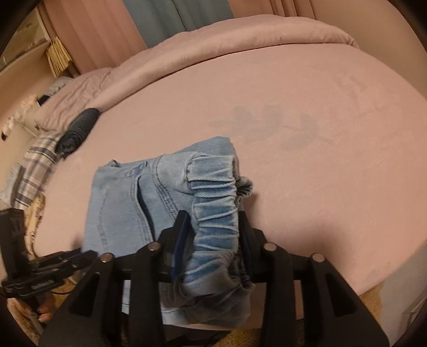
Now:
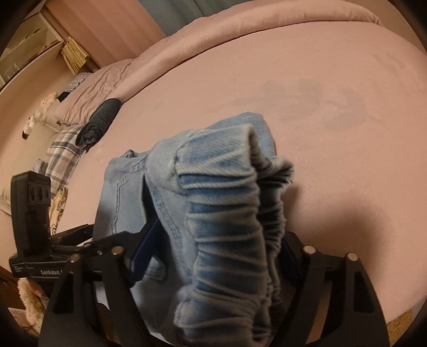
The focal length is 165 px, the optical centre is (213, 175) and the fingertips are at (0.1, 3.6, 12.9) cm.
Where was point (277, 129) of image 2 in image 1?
[241, 149]
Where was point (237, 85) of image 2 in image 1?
[211, 108]
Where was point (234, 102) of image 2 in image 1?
[208, 125]
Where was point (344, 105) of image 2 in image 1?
[299, 128]
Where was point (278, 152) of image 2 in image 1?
[240, 167]
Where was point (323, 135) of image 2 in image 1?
[278, 153]
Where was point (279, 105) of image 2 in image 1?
[245, 129]
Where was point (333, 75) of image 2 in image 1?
[294, 101]
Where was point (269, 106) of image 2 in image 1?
[236, 130]
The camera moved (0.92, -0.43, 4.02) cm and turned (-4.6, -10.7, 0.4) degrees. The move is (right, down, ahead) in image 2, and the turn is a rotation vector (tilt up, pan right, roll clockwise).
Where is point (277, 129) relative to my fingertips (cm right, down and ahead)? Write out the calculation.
Match in image 1: (241, 149)
Lens distortion: small
With the camera's turn undone = (241, 149) rotated by (4.6, 10.7, -0.4) degrees = (275, 133)
Disparity in y = 133 - 129 = 4 px, too small to triangulate
Depth by eye ≈ 14.0 cm
Right of the camera ≈ 5.8 cm
Down from the camera ≈ -4.2 cm
From the fingertips = (right, down, depth) - fingertips = (5.8, -4.2, 14.0) - (0.1, 3.6, 12.9) = (5.7, -7.8, 1.1) cm
Between the fingers? no
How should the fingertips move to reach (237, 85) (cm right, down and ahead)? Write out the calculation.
Match in image 1: (211, 108)
Lens distortion: too large to triangulate
Depth by eye ≈ 21.9 cm
Right of the camera ≈ 3.5 cm
Down from the camera ≈ -13.6 cm
From the fingertips = (right, down, depth) - fingertips = (3.5, -13.6, 21.9) - (0.1, 3.6, 12.9) = (3.4, -17.2, 9.0) cm
Between the fingers? no
